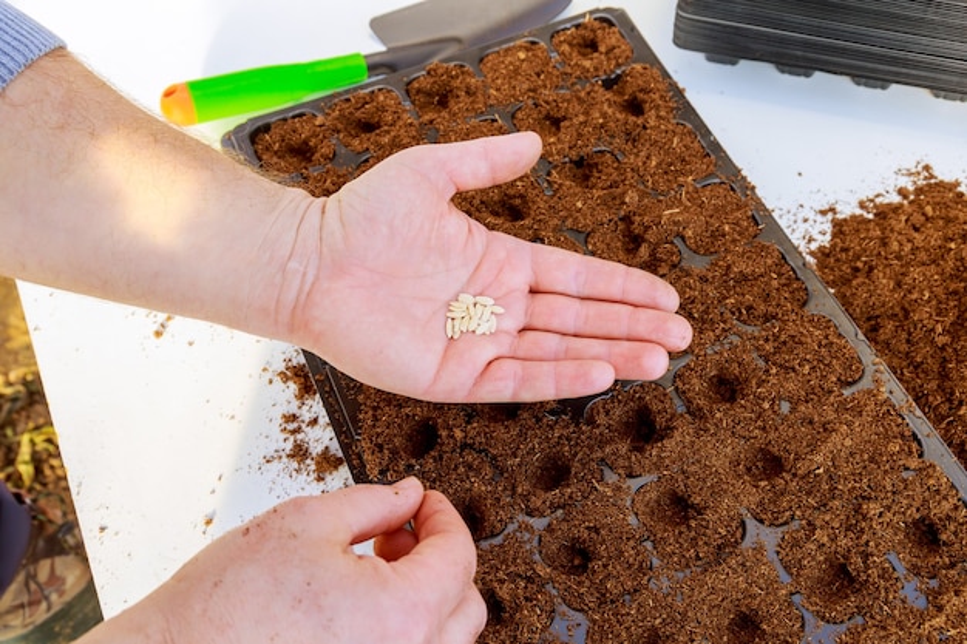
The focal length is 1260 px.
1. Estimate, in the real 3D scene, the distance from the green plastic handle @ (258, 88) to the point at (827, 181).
12.9 in
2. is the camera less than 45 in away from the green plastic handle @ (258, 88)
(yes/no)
yes
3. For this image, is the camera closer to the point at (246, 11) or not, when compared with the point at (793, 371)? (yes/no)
no
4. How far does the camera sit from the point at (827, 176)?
28.2 in
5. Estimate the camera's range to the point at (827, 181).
28.2 in
